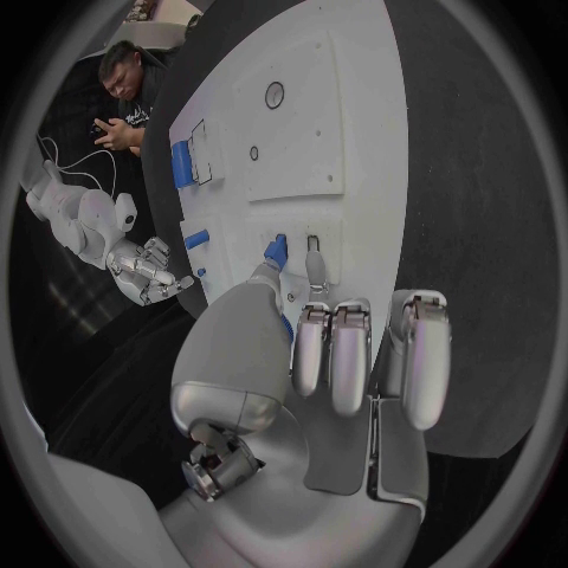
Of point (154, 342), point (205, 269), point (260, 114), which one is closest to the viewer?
point (260, 114)

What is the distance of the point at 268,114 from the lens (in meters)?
0.116

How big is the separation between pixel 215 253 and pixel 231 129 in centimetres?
15.1

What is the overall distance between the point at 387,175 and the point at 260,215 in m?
0.130

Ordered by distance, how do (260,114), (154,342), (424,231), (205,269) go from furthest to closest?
1. (154,342)
2. (205,269)
3. (260,114)
4. (424,231)

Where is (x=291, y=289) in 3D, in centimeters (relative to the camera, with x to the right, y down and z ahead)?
(0.8, 0.6, 19.3)

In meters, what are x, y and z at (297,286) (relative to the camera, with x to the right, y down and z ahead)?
(0.014, 0.003, 0.186)

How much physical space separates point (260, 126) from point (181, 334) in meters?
1.012

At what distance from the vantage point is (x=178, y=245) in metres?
0.397

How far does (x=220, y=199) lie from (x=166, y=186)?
283mm

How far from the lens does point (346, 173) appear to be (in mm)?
111

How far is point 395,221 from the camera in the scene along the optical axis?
10.3 centimetres

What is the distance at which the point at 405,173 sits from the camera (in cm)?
8.6

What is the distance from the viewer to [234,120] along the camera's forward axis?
0.461ft

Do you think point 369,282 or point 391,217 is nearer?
point 391,217

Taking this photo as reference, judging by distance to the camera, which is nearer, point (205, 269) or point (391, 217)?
point (391, 217)

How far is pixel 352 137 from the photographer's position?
0.097 metres

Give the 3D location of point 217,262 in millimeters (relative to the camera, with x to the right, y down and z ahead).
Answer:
(-115, -29, 251)

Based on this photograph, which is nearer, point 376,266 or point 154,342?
point 376,266

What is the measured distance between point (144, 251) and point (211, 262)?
0.145 metres

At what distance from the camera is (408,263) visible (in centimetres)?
11.1

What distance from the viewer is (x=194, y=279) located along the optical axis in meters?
0.401

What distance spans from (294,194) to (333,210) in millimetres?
37
